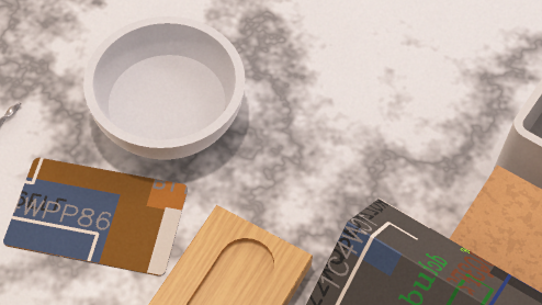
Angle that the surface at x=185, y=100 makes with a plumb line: 90°
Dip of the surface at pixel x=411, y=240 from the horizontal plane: 42°
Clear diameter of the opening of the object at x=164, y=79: 8 centimeters
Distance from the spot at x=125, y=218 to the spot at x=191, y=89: 9 centimeters
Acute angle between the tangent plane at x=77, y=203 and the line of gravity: 90°
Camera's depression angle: 59°
